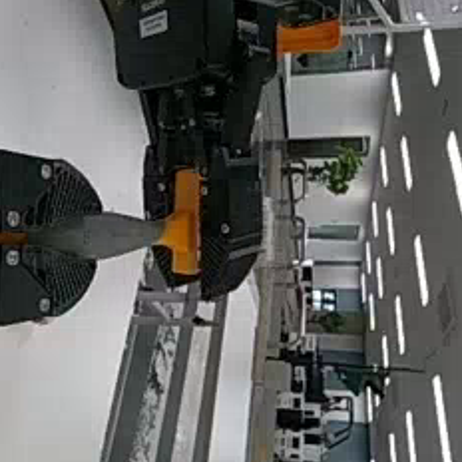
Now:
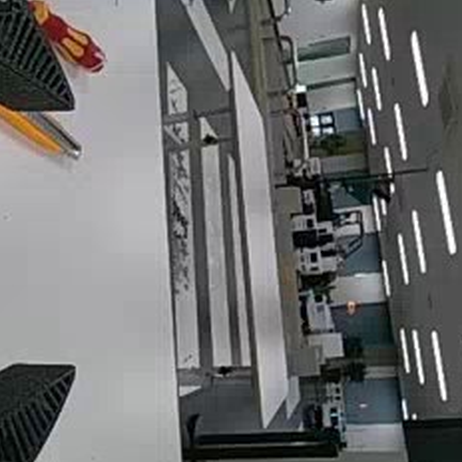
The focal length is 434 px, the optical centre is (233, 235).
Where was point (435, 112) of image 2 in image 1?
[434, 313]
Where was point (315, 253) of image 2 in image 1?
[298, 438]
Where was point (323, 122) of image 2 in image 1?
[325, 297]
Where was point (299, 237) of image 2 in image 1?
[283, 416]
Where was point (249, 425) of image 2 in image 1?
out of view
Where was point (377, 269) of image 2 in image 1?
out of view
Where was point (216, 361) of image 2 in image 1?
out of view
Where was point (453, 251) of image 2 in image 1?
out of view
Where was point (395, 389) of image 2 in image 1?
out of view
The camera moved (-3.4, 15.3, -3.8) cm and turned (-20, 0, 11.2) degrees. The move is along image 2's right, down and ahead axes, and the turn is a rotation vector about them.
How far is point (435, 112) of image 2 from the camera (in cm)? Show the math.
In image 1: (434, 313)
Lens distortion: small
With the camera's turn undone = (434, 313) rotated by (20, 0, -11.2) degrees = (433, 119)
Disparity in y = 119 - 112 = 7 px, too small to triangulate
Depth by eye ≈ 654.9 cm
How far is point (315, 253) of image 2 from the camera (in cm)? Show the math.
In image 1: (298, 438)
Lens distortion: small
With the camera's turn undone = (298, 438) rotated by (20, 0, -11.2) degrees = (313, 260)
Disparity in y = 260 - 253 = 7 px, too small to triangulate
Depth by eye ≈ 974.7 cm
